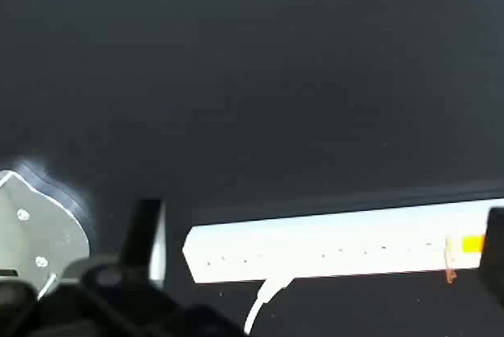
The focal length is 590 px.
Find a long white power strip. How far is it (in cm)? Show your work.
Pixel: (422, 238)
Opposite edges: (347, 213), (353, 274)
Apparent size = √((353 - 347)² + (274 - 213)²) = 61 px
Real size ≈ 6.3 cm
Distance = focal length · real size / apparent size = 590 · 6.3 / 61 = 60.9 cm
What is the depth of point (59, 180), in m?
0.67
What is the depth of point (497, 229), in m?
0.15
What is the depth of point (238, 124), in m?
0.58
